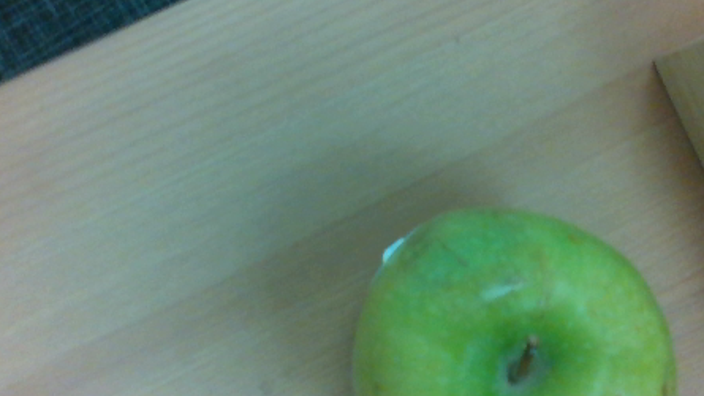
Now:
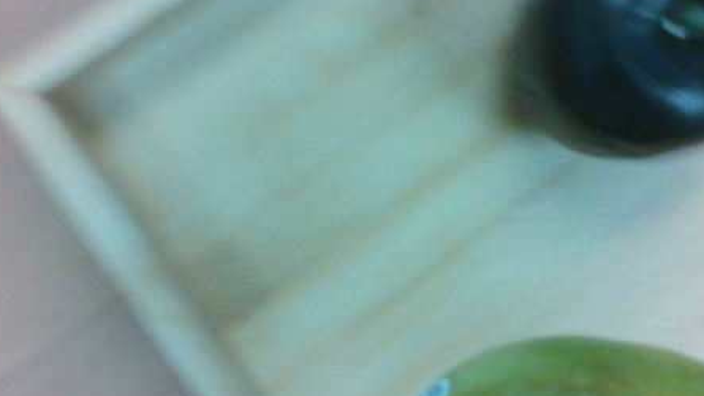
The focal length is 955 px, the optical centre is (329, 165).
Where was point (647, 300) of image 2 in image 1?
out of view
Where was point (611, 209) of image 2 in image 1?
out of view
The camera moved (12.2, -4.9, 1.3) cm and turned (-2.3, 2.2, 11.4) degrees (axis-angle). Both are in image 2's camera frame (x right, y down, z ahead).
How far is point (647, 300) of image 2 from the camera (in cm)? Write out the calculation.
Match in image 1: out of view, so can't triangulate
Depth by eye ≈ 25.3 cm
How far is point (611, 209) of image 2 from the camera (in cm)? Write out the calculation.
Match in image 1: out of view, so can't triangulate
Depth by eye ≈ 25.3 cm
